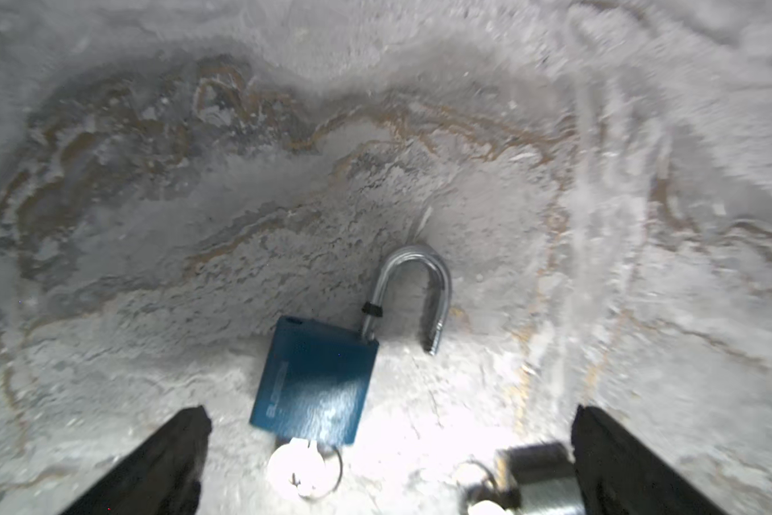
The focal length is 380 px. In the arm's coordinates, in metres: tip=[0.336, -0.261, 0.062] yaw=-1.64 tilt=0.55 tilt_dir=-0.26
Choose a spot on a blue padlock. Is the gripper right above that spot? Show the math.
Blue padlock: at (313, 377)
Going straight down, the gripper lands at: (376, 381)
Gap right in the picture ≈ -0.021 m
Gap up in the picture ≈ 0.004 m
Picture right, in the arm's axes = (cos(yaw), sin(yaw)) = (cos(-1.64), sin(-1.64)) = (-0.069, -0.998)
Picture up, in the arm's axes = (-sin(yaw), cos(yaw)) = (0.998, -0.069)
Move = gap right × picture right + gap up × picture up = -0.021 × (-0.069, -0.998) + 0.004 × (0.998, -0.069) = (0.005, 0.021) m
New position = tip + move = (0.336, -0.261) + (0.005, 0.021) = (0.341, -0.240) m
Length of the move = √(0.005² + 0.021²) = 0.022 m
Lined up (within 0.02 m)? 0.022 ≥ 0.02, so no
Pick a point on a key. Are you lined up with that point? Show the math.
Key: at (304, 468)
Going straight down, the gripper lands at: (376, 381)
Gap right in the picture ≈ -0.026 m
Gap up in the picture ≈ -0.032 m
Picture right, in the arm's axes = (cos(yaw), sin(yaw)) = (cos(-1.64), sin(-1.64)) = (-0.069, -0.998)
Picture up, in the arm's axes = (-sin(yaw), cos(yaw)) = (0.998, -0.069)
Move = gap right × picture right + gap up × picture up = -0.026 × (-0.069, -0.998) + (-0.032) × (0.998, -0.069) = (-0.030, 0.028) m
New position = tip + move = (0.336, -0.261) + (-0.030, 0.028) = (0.306, -0.233) m
Length of the move = √((-0.030)² + 0.028²) = 0.041 m
Lined up (within 0.02 m)? 0.041 ≥ 0.02, so no
